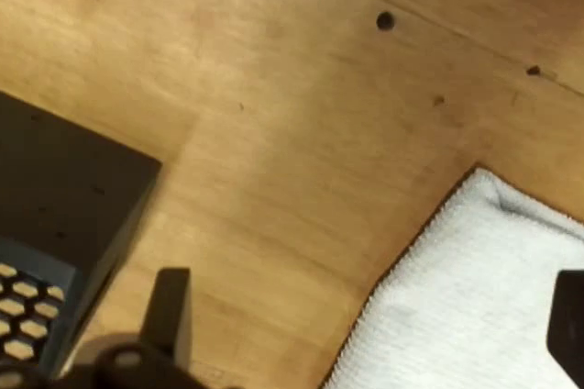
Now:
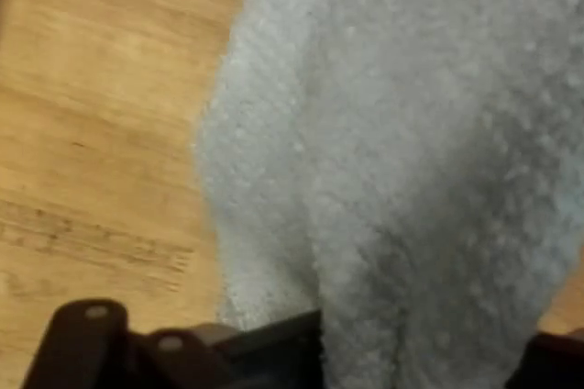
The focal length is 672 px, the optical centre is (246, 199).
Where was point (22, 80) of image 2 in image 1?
[154, 262]
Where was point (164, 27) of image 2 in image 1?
[258, 247]
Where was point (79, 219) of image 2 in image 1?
hidden
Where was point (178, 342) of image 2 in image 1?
on the gripper
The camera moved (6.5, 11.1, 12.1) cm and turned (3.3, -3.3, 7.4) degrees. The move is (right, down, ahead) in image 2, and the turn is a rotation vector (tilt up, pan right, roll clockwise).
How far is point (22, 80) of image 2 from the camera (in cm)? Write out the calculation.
Same point in image 1: (154, 262)
Lens distortion: small
Corrected for the turn = (154, 262) rotated by (-3.3, 3.3, -7.4) degrees = (204, 310)
Disparity in y = 310 - 80 = 230 px
Pixels from centre = 310 - 199 = 111 px
Depth = (focal length * move down - pixels from centre * move ahead) / disparity = (672 * 11.1 - 111 * 12.1) / 230 = (7459.2 - 1343.1) / 230 = 6116.1 / 230 = 26.6 cm
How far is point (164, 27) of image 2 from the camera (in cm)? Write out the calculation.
Same point in image 1: (258, 247)
Lens distortion: small
Corrected for the turn = (258, 247) rotated by (-3.3, 3.3, -7.4) degrees = (306, 282)
Disparity in y = 282 - 27 = 255 px
Pixels from centre = 282 - 199 = 83 px
Depth = (focal length * move down - pixels from centre * move ahead) / disparity = (672 * 11.1 - 83 * 12.1) / 255 = (7459.2 - 1004.3) / 255 = 6454.9 / 255 = 25.3 cm
